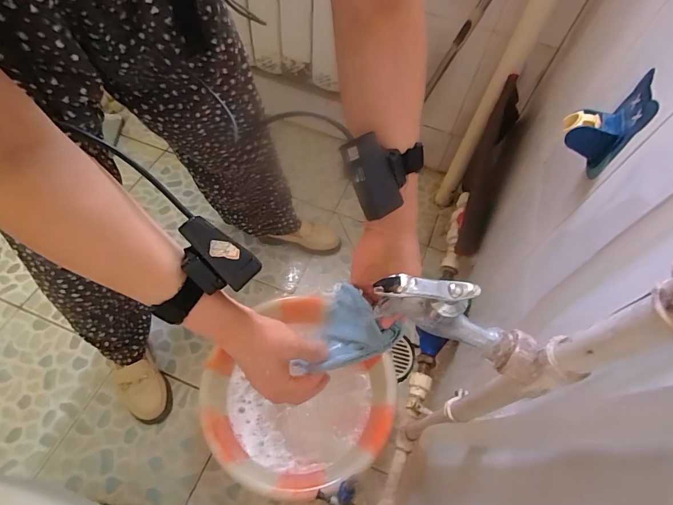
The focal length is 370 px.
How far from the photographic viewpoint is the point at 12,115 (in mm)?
233

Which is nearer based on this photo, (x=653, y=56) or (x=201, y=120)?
(x=653, y=56)

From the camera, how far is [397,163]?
32.9 cm

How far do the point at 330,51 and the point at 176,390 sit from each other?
2.959ft

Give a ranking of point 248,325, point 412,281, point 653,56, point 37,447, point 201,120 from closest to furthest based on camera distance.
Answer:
point 412,281
point 248,325
point 653,56
point 201,120
point 37,447

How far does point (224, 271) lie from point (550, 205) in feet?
1.56

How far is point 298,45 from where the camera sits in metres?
0.95

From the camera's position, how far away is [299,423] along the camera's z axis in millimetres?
806

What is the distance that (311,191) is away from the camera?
1.19 meters

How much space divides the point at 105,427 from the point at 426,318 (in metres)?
0.83

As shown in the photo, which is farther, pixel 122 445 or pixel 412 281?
pixel 122 445

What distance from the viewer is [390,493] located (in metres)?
0.64

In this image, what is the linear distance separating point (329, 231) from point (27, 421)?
816mm

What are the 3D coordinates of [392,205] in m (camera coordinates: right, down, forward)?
(0.049, -0.041, 0.324)

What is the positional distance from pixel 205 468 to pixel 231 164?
63.1cm

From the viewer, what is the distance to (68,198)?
255mm

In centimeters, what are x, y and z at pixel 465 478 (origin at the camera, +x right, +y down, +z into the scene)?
(16.8, 29.4, 48.4)

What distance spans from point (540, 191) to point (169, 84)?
0.61 metres

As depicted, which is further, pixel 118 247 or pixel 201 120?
pixel 201 120

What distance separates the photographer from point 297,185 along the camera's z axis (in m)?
1.18

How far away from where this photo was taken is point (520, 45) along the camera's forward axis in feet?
2.46

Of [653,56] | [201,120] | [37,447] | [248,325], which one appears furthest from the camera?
[37,447]

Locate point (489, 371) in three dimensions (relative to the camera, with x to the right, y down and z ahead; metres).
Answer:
(0.275, 0.214, 0.667)
